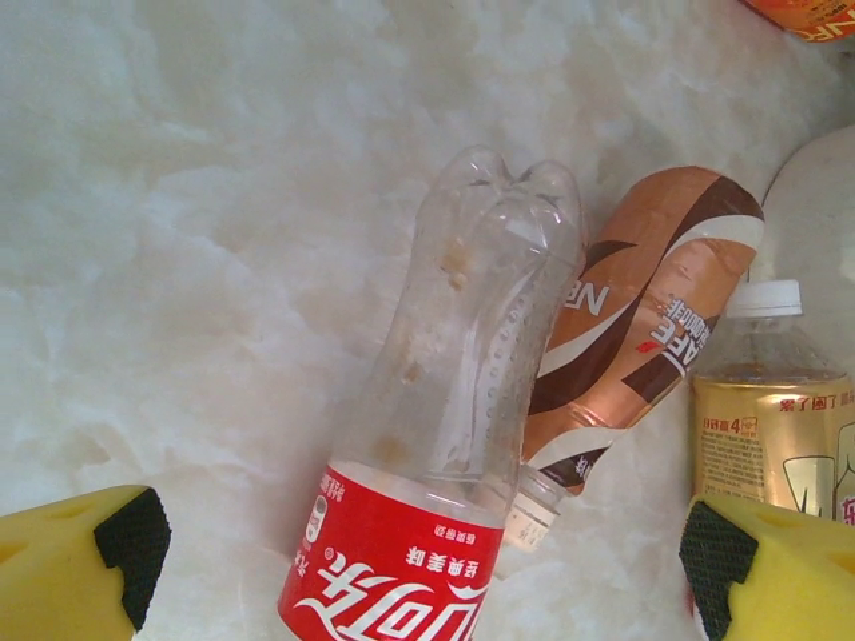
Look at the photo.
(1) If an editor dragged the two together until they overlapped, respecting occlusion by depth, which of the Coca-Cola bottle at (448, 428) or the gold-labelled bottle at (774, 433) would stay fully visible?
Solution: The Coca-Cola bottle
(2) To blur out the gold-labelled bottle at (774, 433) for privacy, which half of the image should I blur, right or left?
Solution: Right
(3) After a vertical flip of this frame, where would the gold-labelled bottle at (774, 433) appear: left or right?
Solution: Right
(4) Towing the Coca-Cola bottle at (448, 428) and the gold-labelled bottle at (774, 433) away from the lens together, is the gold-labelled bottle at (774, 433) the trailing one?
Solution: No
